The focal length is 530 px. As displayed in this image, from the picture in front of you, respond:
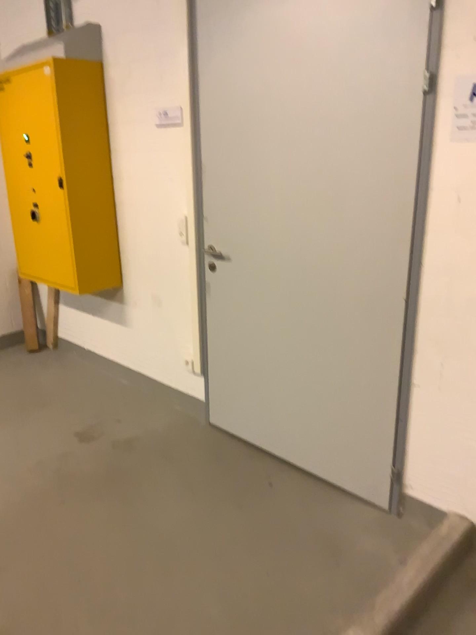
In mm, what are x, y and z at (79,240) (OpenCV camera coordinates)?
(-938, -416, 3141)

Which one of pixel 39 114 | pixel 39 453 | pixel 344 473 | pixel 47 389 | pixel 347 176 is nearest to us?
pixel 347 176

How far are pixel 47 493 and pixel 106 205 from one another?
65.3 inches

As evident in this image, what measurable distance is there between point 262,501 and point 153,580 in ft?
2.04

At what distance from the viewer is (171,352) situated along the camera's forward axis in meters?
3.16

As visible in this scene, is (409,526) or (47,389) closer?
(409,526)

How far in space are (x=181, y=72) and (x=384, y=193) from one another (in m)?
1.25

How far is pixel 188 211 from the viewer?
9.02 ft

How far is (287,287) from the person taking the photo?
239 centimetres

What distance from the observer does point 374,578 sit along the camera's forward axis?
6.27 feet

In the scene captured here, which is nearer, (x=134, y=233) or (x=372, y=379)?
(x=372, y=379)

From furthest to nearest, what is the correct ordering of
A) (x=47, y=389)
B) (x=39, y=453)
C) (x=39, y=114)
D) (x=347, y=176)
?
(x=47, y=389) > (x=39, y=114) > (x=39, y=453) > (x=347, y=176)

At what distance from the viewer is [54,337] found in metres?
4.18

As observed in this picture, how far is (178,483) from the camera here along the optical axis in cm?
249

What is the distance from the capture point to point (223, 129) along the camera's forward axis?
2.44 meters

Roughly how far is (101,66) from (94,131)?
35cm

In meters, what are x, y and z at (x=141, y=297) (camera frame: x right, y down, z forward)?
(-0.59, -0.08, 3.27)

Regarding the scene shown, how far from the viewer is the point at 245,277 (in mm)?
2566

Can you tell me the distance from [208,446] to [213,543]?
72 cm

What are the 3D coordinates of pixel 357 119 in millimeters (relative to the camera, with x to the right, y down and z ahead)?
(447, -712, 1964)

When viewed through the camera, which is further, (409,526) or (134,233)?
(134,233)

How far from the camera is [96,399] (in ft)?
11.0

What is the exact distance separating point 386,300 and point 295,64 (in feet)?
3.30
